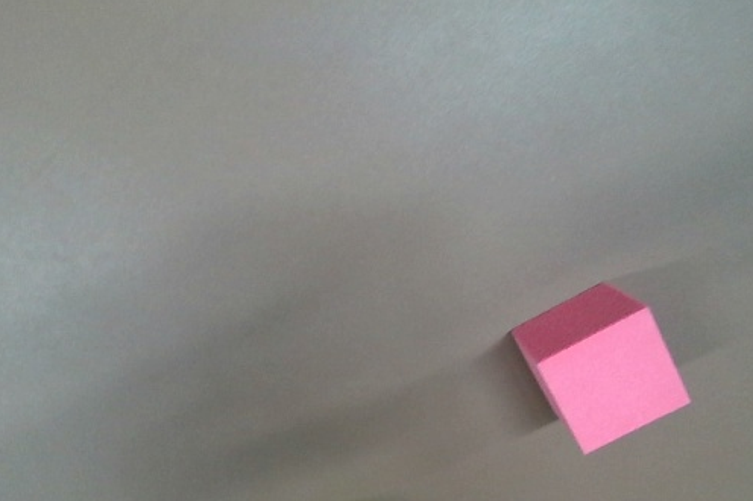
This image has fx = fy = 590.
Q1. To pick up the pink-red cube, how wide is it across? A rough figure will do. Answer in a sentence.
A1. To fit around the pink-red cube, the fingers should spread 62 millimeters.

Q2. How far does the pink-red cube lie from the point of view of this shot? A rough figure will do. Answer in a sentence.
A2. The pink-red cube sits 289 millimeters from the camera.

